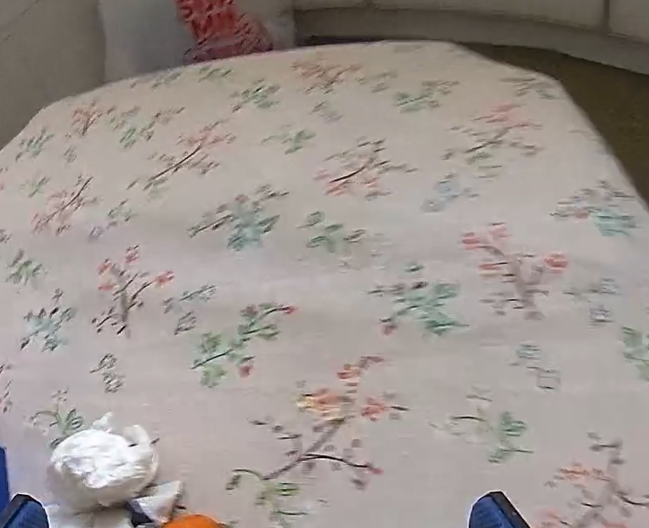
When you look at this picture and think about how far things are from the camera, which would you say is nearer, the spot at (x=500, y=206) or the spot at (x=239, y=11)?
the spot at (x=500, y=206)

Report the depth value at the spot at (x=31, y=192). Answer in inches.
14.3 inches

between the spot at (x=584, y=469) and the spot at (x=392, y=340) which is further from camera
the spot at (x=392, y=340)

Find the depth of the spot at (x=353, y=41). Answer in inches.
36.9 inches

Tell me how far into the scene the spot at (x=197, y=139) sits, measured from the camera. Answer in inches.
14.2 inches

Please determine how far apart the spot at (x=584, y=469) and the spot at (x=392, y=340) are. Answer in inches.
4.1 inches

